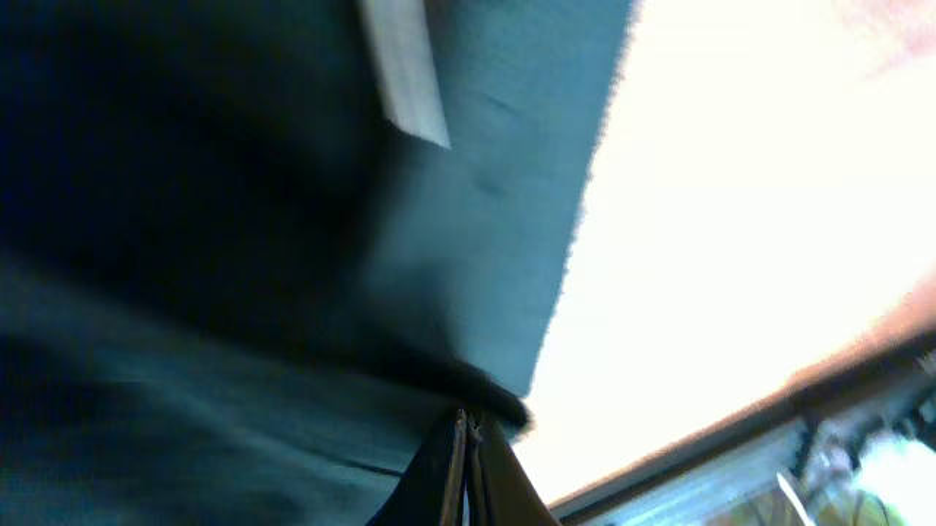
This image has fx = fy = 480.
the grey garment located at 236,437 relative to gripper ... 7.7 cm left, 4.9 cm down, 4.5 cm forward
